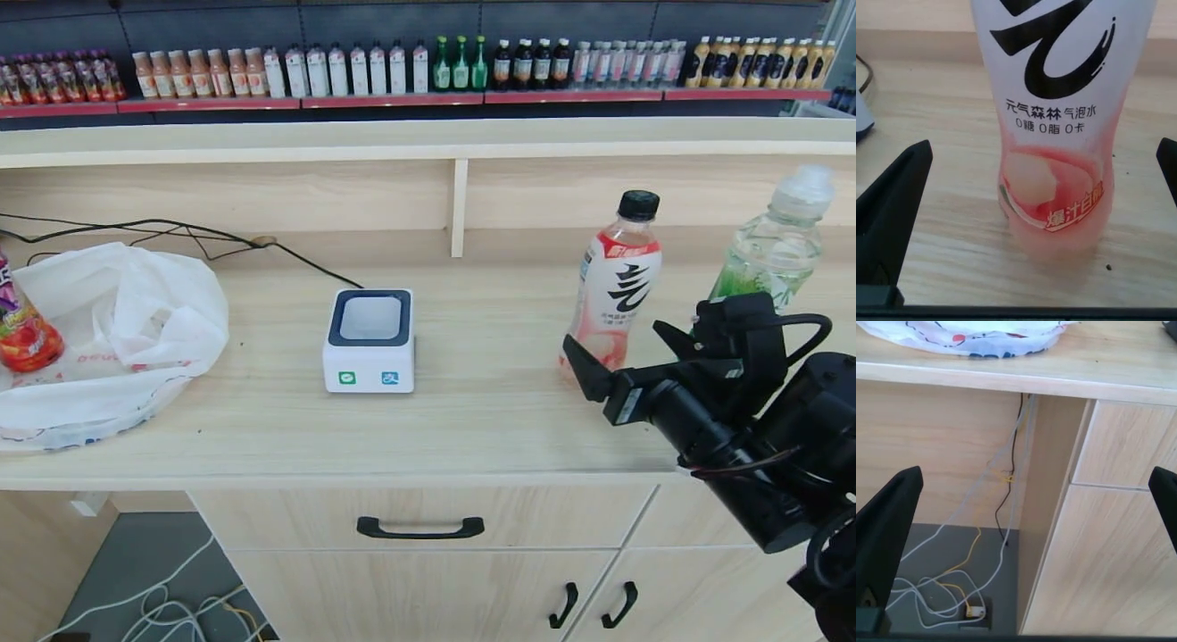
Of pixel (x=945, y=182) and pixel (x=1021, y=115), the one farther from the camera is pixel (x=945, y=182).
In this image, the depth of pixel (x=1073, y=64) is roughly 90 mm.
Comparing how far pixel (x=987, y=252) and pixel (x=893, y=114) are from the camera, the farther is pixel (x=893, y=114).
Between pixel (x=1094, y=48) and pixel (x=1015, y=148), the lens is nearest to pixel (x=1094, y=48).
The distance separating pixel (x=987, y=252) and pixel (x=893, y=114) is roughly 213 mm.
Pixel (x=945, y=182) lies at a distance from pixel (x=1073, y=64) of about 175 mm.
